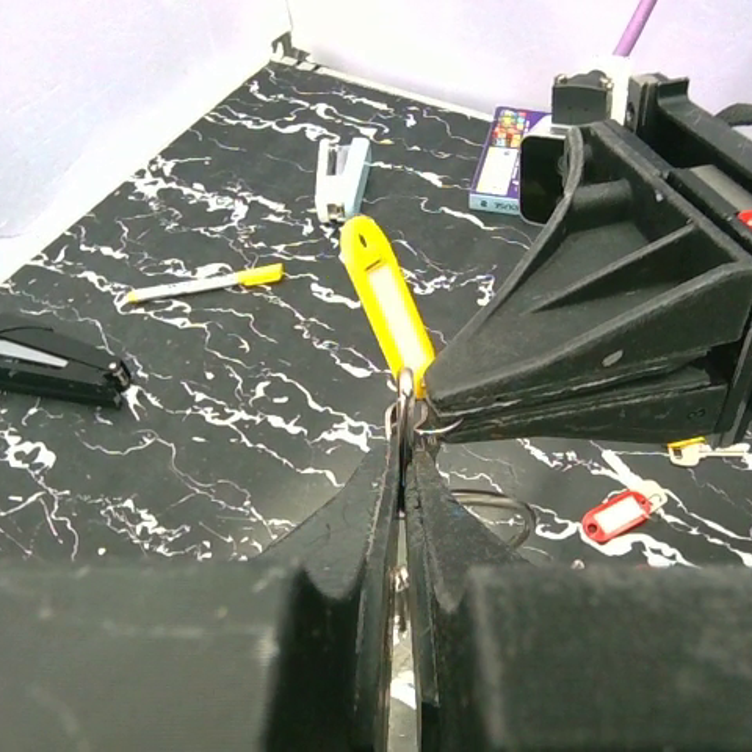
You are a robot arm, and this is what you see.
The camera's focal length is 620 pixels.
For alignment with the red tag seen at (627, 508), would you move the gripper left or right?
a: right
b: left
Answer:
a
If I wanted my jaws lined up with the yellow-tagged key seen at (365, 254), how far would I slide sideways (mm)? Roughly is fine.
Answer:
Left: 9 millimetres
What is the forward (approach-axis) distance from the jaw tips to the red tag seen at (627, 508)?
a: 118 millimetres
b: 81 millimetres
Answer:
a
